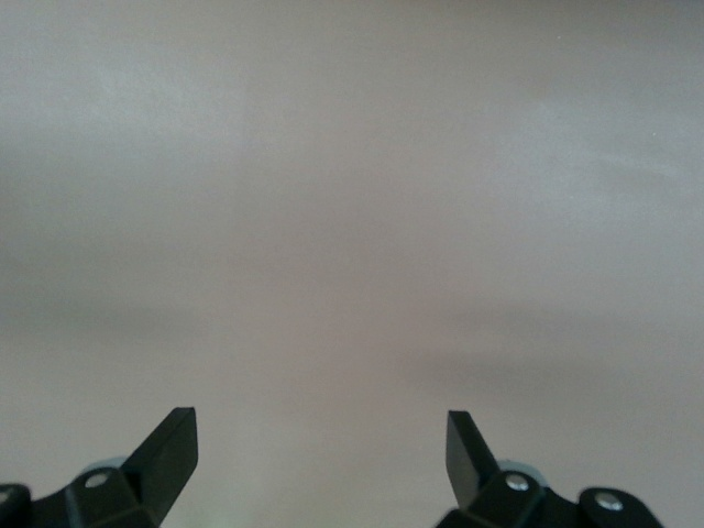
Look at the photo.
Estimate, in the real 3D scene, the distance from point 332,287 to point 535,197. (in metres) approx. 0.280m
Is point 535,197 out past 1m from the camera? nope
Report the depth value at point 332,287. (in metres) approx. 0.549m
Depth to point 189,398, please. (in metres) approx. 0.572m
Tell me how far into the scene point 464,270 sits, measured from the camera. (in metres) approx. 0.549m
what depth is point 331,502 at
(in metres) approx. 0.602m
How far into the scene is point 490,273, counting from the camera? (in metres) approx. 0.550m
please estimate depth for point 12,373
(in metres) approx. 0.562m
